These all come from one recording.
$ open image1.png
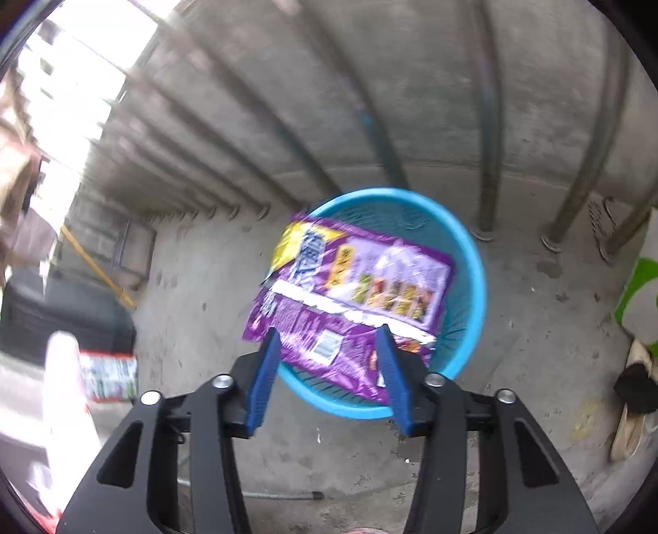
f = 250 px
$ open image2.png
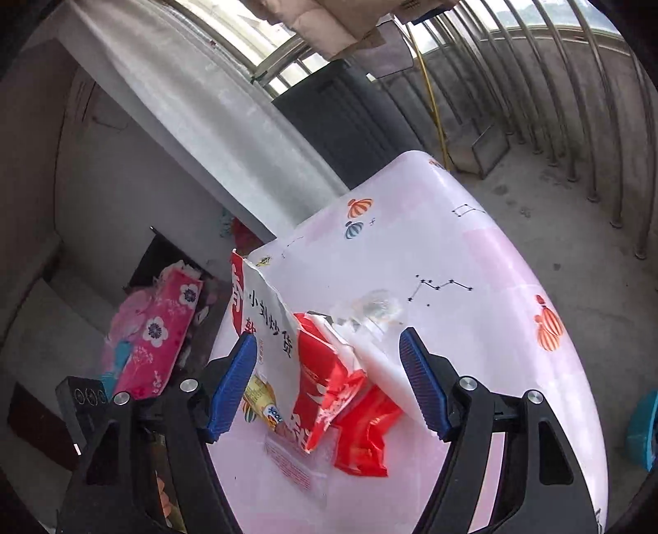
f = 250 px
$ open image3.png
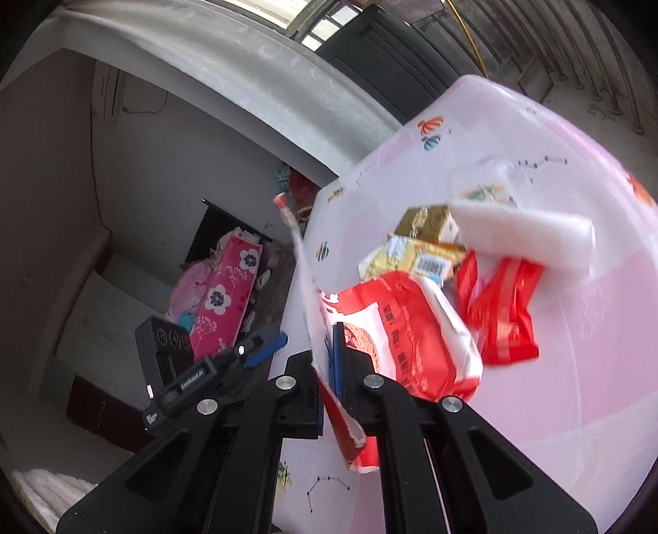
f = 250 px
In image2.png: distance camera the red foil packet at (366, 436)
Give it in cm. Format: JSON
{"answer_cm": 17.6}
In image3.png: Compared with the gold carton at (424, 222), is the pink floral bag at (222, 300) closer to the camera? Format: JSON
{"answer": false}
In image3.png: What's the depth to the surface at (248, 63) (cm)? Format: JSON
{"answer_cm": 65.3}
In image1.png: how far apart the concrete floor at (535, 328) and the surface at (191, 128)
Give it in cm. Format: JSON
{"answer_cm": 75.2}
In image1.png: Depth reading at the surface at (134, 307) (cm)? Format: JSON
{"answer_cm": 103.6}
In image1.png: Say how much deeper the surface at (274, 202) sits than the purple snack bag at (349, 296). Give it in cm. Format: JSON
{"answer_cm": 46.3}
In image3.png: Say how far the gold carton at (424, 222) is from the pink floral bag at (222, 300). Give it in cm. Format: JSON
{"answer_cm": 200.2}
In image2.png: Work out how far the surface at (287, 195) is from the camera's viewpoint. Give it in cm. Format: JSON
{"answer_cm": 92.7}
